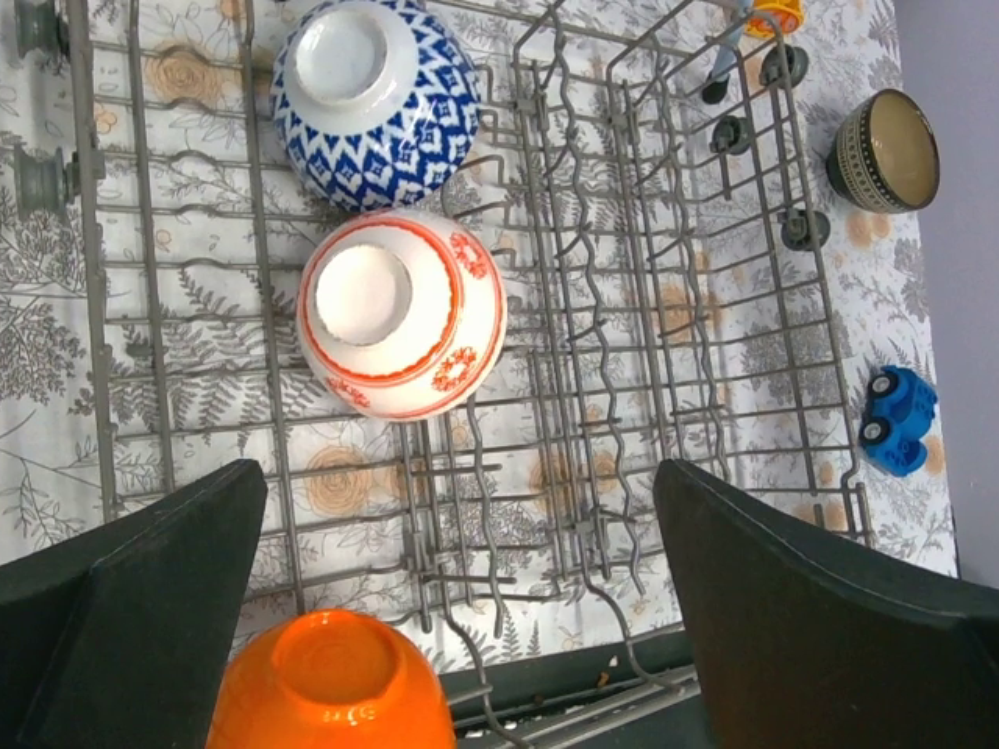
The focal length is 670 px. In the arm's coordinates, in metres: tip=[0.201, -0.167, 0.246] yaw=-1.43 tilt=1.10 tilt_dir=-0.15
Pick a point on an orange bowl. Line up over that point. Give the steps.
Orange bowl: at (330, 685)
Going straight down, the gripper lands at: (247, 476)
Gap right in the picture ≈ 0.016 m
Gap up in the picture ≈ -0.083 m
Picture right, in the arm's axes = (cos(yaw), sin(yaw)) = (cos(-1.43), sin(-1.43)) = (0.140, -0.990)
Picture up, in the arm's axes = (-sin(yaw), cos(yaw)) = (0.990, 0.140)
Move = gap right × picture right + gap up × picture up = 0.016 × (0.140, -0.990) + (-0.083) × (0.990, 0.140) = (-0.080, -0.027) m
Goal = tip + move = (0.201, -0.167) + (-0.080, -0.027) = (0.121, -0.194) m
Length of the move = √((-0.080)² + (-0.027)²) = 0.084 m
Lined up already (within 0.02 m)? 0.084 ≥ 0.02, so no
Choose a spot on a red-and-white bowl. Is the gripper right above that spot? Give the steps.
Red-and-white bowl: at (403, 295)
Going straight down, the gripper lands at: (247, 476)
Gap right in the picture ≈ 0.046 m
Gap up in the picture ≈ 0.079 m
Picture right, in the arm's axes = (cos(yaw), sin(yaw)) = (cos(-1.43), sin(-1.43)) = (0.140, -0.990)
Picture up, in the arm's axes = (-sin(yaw), cos(yaw)) = (0.990, 0.140)
Move = gap right × picture right + gap up × picture up = 0.046 × (0.140, -0.990) + 0.079 × (0.990, 0.140) = (0.085, -0.034) m
Goal = tip + move = (0.201, -0.167) + (0.085, -0.034) = (0.286, -0.201) m
Length of the move = √(0.085² + (-0.034)²) = 0.092 m
Lined up (within 0.02 m)? 0.092 ≥ 0.02, so no
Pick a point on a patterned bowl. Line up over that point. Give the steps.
Patterned bowl: at (375, 81)
Going straight down, the gripper lands at: (247, 476)
Gap right in the picture ≈ 0.030 m
Gap up in the picture ≈ 0.182 m
Picture right, in the arm's axes = (cos(yaw), sin(yaw)) = (cos(-1.43), sin(-1.43)) = (0.140, -0.990)
Picture up, in the arm's axes = (-sin(yaw), cos(yaw)) = (0.990, 0.140)
Move = gap right × picture right + gap up × picture up = 0.030 × (0.140, -0.990) + 0.182 × (0.990, 0.140) = (0.184, -0.004) m
Goal = tip + move = (0.201, -0.167) + (0.184, -0.004) = (0.385, -0.171) m
Length of the move = √(0.184² + (-0.004)²) = 0.184 m
Lined up already (within 0.02 m)? 0.184 ≥ 0.02, so no
